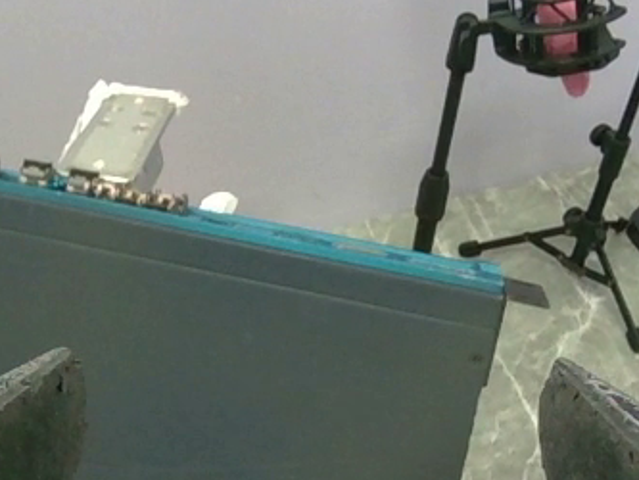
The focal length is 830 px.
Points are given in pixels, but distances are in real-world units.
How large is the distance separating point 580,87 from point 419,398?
0.332m

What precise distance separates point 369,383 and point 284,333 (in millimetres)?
43

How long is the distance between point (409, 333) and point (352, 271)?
0.036 m

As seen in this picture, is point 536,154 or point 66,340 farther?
point 536,154

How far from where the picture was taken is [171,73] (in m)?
0.674

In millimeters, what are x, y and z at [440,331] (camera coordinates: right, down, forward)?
(52, 39, 352)

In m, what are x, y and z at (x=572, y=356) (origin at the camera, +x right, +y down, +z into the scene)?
(0.226, 0.104, 0.728)

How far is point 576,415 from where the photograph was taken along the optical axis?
0.408ft

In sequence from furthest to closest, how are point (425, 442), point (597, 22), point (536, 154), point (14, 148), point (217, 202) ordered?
point (536, 154) → point (14, 148) → point (597, 22) → point (217, 202) → point (425, 442)

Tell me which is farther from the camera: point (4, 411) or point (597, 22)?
point (597, 22)

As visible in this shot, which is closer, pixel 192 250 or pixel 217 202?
pixel 192 250

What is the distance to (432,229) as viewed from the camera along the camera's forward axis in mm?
695

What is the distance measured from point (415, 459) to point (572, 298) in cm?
47.2

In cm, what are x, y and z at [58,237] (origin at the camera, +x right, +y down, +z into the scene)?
(-11.6, -0.1, 37.3)

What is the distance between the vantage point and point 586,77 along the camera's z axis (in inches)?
23.18

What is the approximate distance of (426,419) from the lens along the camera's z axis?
1.180 ft

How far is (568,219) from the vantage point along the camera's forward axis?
0.783m

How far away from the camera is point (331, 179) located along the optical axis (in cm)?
81.9

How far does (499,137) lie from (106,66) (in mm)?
439

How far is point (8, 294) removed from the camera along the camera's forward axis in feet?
1.254

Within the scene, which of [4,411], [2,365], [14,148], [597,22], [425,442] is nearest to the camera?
[4,411]

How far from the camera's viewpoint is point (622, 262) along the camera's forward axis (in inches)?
33.18

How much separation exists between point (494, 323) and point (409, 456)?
71mm
